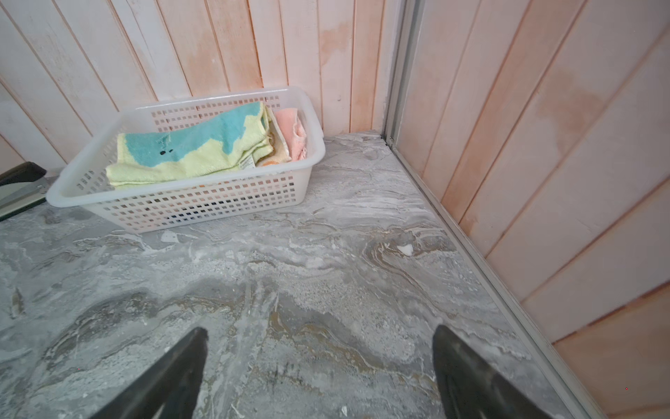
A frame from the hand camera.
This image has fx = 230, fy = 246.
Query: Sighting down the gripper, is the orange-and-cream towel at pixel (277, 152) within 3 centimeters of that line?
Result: No
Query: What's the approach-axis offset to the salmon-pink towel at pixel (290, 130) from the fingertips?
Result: 35.2 centimeters
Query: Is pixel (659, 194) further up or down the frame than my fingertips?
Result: Up
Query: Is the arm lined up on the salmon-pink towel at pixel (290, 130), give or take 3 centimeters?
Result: No
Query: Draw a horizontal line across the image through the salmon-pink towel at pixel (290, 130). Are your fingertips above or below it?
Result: Below
